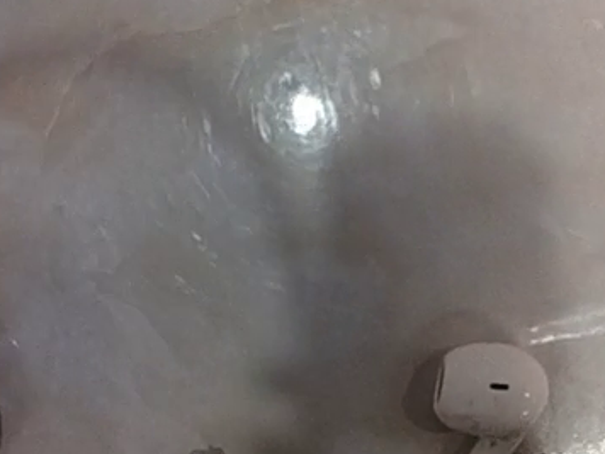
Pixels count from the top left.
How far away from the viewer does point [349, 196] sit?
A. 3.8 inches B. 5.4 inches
A.

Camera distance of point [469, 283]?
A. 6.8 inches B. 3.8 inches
B.

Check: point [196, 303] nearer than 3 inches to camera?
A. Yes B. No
B.

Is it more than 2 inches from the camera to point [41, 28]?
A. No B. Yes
B.

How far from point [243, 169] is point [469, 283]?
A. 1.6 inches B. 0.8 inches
A.

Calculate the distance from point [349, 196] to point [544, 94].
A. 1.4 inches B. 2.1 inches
A.

